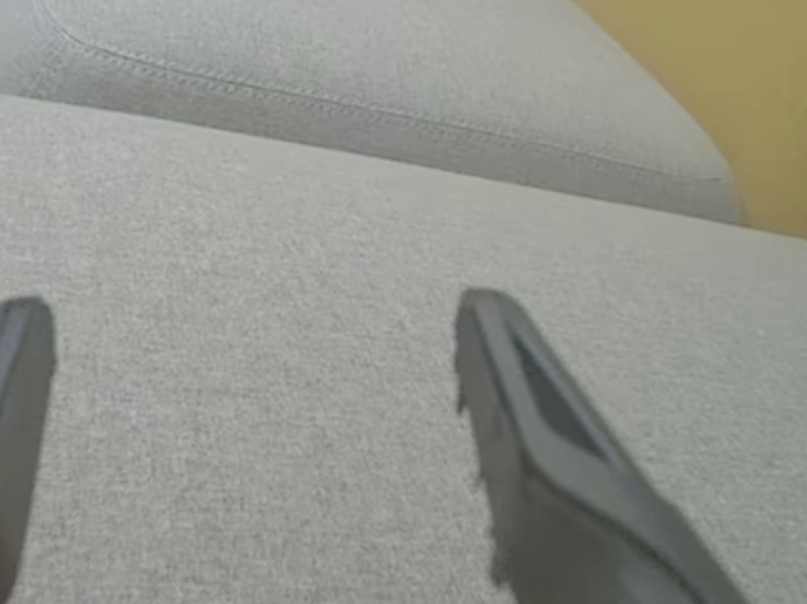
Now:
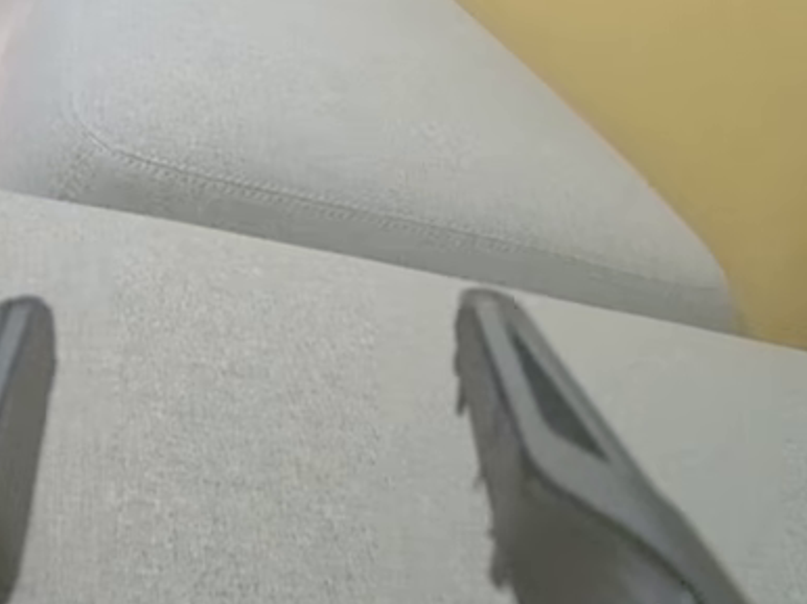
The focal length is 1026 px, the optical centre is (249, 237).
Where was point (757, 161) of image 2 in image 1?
[763, 48]
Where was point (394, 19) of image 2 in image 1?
out of view
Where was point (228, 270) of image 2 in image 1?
[209, 166]
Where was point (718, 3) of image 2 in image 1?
out of view
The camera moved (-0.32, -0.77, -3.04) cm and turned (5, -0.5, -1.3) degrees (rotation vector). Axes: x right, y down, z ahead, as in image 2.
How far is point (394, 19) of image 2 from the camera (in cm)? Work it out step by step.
Same point in image 1: out of view, so can't triangulate
Depth by eye ≈ 107.6 cm
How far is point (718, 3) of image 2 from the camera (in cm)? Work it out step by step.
Same point in image 1: out of view, so can't triangulate
Depth by eye ≈ 96.9 cm
